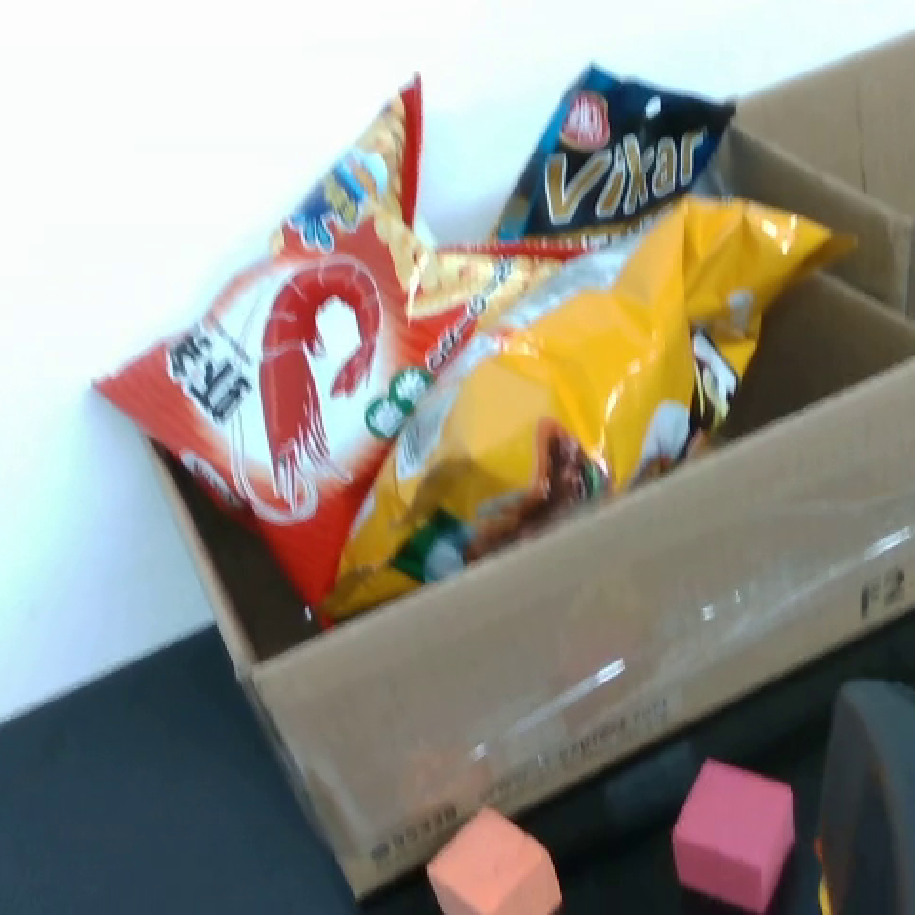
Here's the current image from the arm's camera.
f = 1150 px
**Question:** If a vertical crop line were drawn between the orange block located at (494, 868) and the pink cube located at (734, 820), which side, right or left, should you keep to retain the orange block located at (494, 868)?
**Answer:** left

**Question:** Is it untrue that the orange block located at (494, 868) is not left of the pink cube located at (734, 820)?
**Answer:** yes

**Question:** Which of the pink cube located at (734, 820) or the yellow packet located at (588, 389) has the larger y coordinate if y increases upward in the image?
**Answer:** the yellow packet

**Question:** Which is nearer to bumping into the top border of the picture: the pink cube located at (734, 820) or the yellow packet located at (588, 389)?
**Answer:** the yellow packet

